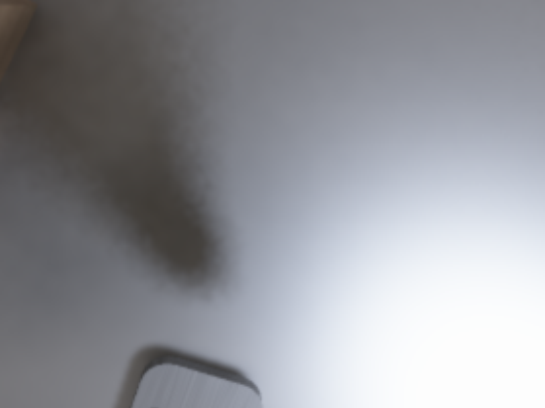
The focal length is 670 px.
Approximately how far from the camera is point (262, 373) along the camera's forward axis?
14.6 centimetres

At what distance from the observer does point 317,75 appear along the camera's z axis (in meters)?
0.129

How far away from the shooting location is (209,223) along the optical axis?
13.5cm

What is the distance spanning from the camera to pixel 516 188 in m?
0.140

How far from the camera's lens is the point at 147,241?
13.4cm

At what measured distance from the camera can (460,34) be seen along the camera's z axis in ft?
0.426

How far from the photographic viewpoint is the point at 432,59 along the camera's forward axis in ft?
0.429

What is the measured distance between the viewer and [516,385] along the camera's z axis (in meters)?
0.153

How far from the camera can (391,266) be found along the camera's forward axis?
0.142 meters
